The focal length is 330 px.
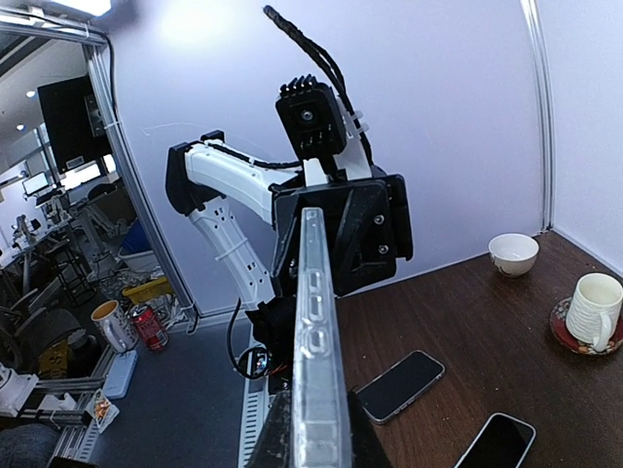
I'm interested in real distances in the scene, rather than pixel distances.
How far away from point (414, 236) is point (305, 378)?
757mm

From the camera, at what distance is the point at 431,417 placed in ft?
1.377

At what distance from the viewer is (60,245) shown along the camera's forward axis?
294.1cm

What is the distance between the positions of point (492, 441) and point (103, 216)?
1.368 m

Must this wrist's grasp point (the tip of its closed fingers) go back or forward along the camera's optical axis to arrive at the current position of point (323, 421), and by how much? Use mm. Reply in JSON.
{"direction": "back", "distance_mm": 37}

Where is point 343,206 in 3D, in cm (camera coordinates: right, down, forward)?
(1.8, -1.7, 22.6)

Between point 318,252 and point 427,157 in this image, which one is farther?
point 427,157

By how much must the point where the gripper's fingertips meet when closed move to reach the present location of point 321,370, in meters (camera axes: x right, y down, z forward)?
(0.000, -0.025, -0.025)

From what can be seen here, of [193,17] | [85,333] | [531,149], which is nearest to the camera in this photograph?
[193,17]

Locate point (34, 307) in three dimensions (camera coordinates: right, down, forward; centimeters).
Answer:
(-286.0, 77.1, 245.2)

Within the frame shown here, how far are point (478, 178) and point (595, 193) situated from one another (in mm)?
307

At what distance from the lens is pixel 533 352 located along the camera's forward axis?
45.5cm

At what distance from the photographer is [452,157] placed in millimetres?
715

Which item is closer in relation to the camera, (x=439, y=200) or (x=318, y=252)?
(x=318, y=252)

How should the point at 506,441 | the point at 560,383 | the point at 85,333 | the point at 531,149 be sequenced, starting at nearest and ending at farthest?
the point at 506,441
the point at 560,383
the point at 531,149
the point at 85,333

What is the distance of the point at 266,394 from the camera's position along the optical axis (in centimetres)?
54.1

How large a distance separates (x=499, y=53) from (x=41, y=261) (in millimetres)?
4217

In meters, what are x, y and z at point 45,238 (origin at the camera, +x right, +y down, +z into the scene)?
(-2.986, 0.075, 2.802)

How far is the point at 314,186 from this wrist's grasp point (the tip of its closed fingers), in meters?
0.173

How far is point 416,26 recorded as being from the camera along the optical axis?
1.952 ft

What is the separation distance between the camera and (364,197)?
204 mm

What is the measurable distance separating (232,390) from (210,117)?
54.3 cm

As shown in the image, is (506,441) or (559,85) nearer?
(506,441)

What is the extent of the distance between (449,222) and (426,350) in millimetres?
353

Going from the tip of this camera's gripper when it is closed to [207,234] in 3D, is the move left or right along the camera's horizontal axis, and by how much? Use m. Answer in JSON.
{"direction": "left", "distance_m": 0.177}

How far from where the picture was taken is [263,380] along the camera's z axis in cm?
57.3

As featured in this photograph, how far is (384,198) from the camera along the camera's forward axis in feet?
0.679
